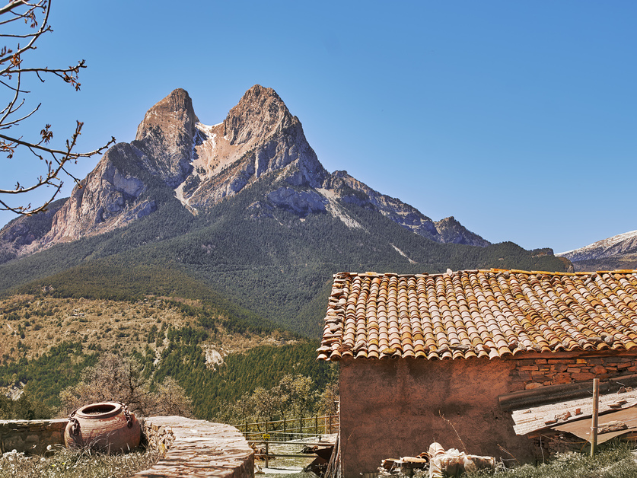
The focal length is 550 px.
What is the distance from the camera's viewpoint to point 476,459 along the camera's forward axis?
684 centimetres

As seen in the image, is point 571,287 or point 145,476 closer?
point 145,476

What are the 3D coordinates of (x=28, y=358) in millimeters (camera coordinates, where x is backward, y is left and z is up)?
(-57420, 29734, -12246)

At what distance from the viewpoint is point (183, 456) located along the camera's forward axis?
659 cm

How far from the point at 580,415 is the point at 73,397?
29.8 metres

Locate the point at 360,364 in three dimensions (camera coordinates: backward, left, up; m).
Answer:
(-9.70, -0.75, -2.23)

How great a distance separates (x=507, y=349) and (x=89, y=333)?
61.0 meters

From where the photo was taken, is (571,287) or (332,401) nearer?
(571,287)

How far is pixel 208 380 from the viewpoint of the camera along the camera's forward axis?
53966 mm

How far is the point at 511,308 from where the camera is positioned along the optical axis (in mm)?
10901

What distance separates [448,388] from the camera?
944 centimetres

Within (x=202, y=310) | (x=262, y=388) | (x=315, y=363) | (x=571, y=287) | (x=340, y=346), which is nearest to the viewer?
(x=340, y=346)

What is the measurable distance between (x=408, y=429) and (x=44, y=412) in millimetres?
16304

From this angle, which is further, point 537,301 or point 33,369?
point 33,369

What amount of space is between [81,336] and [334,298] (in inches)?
2247

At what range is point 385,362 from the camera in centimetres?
961

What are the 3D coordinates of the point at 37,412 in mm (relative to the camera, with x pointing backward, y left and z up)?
(-19760, 9917, -6130)

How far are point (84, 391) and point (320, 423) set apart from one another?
1313cm

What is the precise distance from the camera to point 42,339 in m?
61.8

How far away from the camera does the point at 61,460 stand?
24.4 ft

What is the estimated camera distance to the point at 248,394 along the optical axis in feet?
147

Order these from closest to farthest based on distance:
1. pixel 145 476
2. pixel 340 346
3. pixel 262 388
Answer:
pixel 145 476 → pixel 340 346 → pixel 262 388

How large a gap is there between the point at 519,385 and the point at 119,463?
641cm
